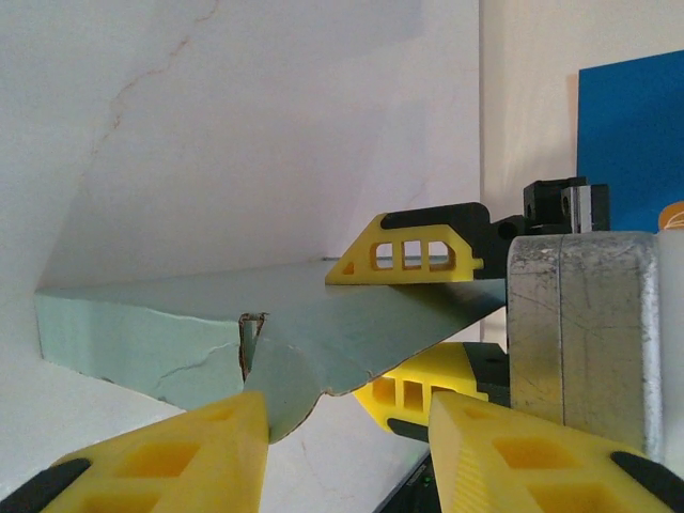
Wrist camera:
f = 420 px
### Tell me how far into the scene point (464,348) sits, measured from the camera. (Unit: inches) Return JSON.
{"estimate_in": 6.9}

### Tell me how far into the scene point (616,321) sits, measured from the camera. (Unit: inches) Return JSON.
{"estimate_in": 2.7}

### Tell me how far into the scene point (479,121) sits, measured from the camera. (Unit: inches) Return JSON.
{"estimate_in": 26.5}

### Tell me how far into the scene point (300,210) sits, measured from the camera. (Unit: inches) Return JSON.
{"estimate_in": 12.3}

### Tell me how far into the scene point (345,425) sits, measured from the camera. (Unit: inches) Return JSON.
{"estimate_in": 14.7}

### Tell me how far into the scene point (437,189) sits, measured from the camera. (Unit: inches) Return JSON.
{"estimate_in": 20.3}

